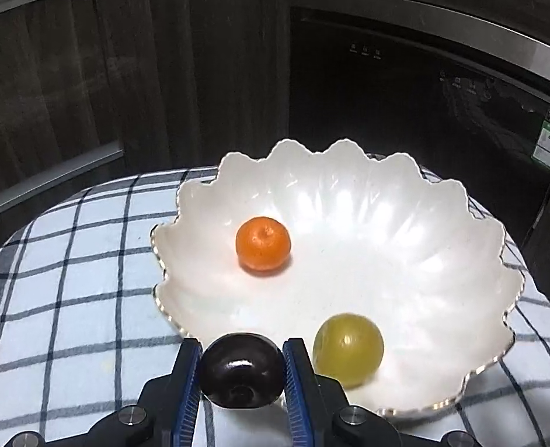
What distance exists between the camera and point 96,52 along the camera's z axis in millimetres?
516

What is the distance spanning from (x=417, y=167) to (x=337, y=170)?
0.273 feet

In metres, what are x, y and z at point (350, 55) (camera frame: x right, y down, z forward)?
(0.151, -0.328, 0.635)

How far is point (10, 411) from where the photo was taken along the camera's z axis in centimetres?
18.7

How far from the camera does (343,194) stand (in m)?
0.365

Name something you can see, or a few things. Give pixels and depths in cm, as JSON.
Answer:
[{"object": "white scalloped bowl", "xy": [439, 234], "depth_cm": 31.9}, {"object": "yellow-green fruit", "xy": [348, 349], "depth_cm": 20.5}, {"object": "checked cloth", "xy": [59, 304], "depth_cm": 27.2}, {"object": "dark plum", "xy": [243, 370], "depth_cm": 10.3}, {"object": "orange mandarin", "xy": [262, 244], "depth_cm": 29.1}, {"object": "dishwasher", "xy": [433, 106], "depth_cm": 55.4}]

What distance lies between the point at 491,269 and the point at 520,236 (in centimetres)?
35.0

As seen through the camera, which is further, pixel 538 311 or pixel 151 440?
pixel 538 311

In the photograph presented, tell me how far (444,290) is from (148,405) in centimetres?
27.8

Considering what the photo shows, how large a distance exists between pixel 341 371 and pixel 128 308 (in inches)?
7.17

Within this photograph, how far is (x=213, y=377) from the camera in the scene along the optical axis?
0.102m

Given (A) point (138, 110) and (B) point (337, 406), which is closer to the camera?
(B) point (337, 406)

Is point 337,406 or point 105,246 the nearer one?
point 337,406

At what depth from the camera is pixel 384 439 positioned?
6.3cm

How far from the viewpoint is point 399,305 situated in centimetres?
28.4

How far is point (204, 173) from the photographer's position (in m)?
0.443

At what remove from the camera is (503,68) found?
423 mm

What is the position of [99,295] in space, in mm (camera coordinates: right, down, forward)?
(-154, 62, 285)
